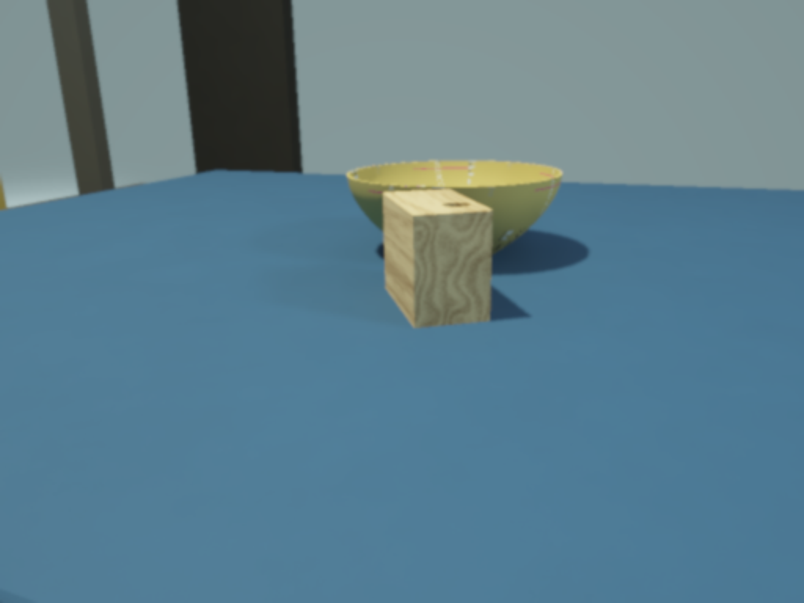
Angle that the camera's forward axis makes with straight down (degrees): 72°
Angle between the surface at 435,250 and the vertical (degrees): 0°
